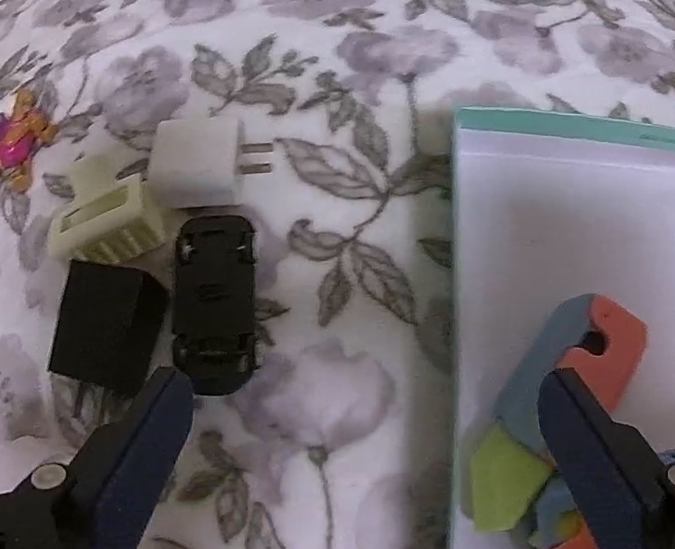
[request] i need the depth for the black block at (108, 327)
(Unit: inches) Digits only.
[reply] 7.4
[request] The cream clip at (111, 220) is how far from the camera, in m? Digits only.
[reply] 0.203
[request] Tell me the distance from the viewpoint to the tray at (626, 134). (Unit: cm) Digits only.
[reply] 21.4
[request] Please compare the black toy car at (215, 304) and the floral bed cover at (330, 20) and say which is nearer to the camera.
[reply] black toy car
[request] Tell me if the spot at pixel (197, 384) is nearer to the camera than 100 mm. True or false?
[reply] false
